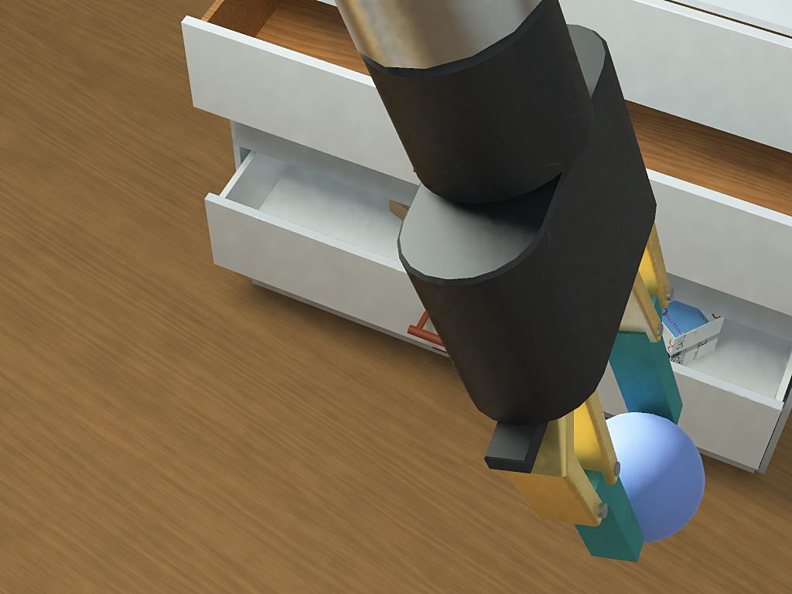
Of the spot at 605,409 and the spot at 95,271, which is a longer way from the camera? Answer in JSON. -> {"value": "spot at 95,271"}
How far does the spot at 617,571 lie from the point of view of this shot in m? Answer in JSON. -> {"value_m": 1.8}
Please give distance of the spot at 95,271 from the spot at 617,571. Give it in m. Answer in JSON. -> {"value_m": 0.8}
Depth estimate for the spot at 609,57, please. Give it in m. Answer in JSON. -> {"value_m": 0.4}
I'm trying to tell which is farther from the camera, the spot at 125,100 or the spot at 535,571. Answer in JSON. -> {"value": "spot at 125,100"}
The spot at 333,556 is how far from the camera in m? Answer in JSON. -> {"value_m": 1.8}
